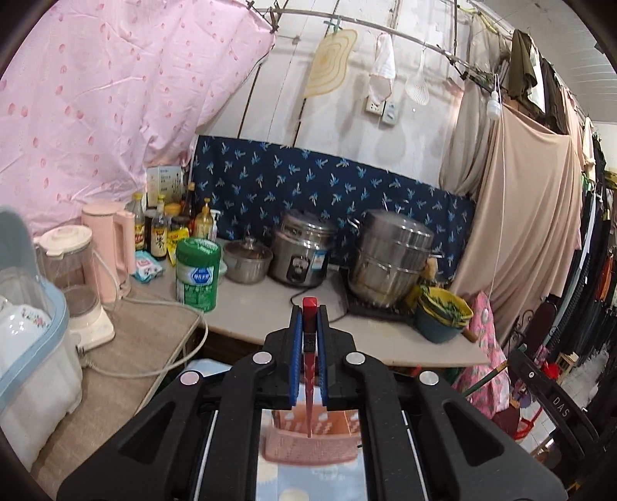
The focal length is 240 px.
From the camera's viewpoint, the closer of the spot at pixel [154, 389] and the spot at pixel [448, 123] is the spot at pixel [154, 389].
From the camera's viewpoint, the closer of the spot at pixel [246, 81] and the spot at pixel [287, 380] is the spot at pixel [287, 380].
The spot at pixel [205, 142] appears at a camera distance of 983 millimeters.
The spot at pixel [398, 190] sits 1045 millimeters from the camera.
From the viewpoint of this photo, the spot at pixel [475, 88] is 817 millimeters away.
The spot at pixel [205, 142] lies at a distance from the spot at pixel [398, 190] of about 956 millimeters.
The distance separating the spot at pixel [154, 389] and the spot at pixel [475, 88] is roughly 1726 millimeters.
